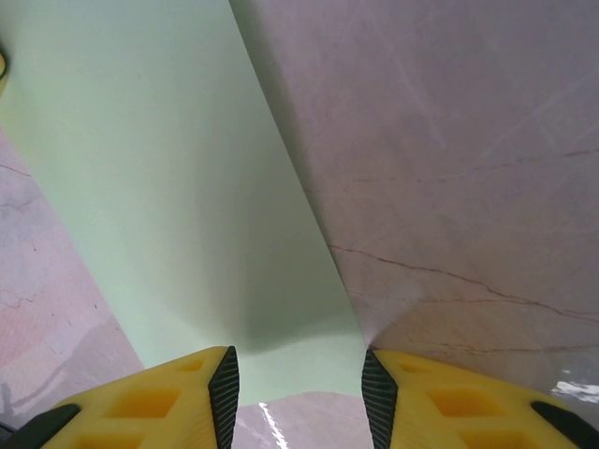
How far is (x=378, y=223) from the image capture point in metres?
0.072

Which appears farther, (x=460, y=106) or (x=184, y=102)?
(x=184, y=102)

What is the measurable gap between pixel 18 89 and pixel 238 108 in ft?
0.248

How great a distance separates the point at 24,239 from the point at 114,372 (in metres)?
0.071

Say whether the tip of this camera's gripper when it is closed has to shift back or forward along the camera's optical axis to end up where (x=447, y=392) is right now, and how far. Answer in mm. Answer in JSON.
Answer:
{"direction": "back", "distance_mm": 24}

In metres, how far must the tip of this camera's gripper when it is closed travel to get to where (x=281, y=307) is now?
0.015

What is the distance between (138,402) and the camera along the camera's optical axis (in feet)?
0.230

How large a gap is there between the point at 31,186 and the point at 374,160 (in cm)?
12.1

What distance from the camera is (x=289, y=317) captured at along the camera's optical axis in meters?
0.096

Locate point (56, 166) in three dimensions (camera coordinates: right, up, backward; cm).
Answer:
(-7.4, 1.8, -11.3)

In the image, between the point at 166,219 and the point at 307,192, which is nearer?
the point at 307,192

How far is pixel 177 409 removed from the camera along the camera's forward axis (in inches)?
2.44

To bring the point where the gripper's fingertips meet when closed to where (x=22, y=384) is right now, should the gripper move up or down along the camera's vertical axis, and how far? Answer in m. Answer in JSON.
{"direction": "down", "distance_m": 0.075}

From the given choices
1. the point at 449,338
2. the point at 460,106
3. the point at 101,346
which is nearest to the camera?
the point at 460,106

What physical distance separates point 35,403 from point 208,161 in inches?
11.11

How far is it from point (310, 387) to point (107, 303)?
0.279 feet

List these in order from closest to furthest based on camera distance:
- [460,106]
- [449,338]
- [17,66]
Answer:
[460,106], [449,338], [17,66]

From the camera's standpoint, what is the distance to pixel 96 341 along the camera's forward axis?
162 mm

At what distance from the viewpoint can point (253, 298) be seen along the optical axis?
0.099 metres

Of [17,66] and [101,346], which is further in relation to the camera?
[101,346]

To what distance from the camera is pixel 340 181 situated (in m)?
0.071

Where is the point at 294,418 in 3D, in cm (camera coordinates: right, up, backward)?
(0.0, -6.2, -11.7)

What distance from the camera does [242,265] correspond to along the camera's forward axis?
0.095 m

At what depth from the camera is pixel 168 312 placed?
122 mm

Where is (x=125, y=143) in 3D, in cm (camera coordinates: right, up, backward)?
(-4.4, 2.1, -9.4)

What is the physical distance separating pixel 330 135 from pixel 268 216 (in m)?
0.025

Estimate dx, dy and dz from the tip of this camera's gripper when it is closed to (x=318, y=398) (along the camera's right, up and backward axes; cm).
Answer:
(0.5, -1.5, -1.4)
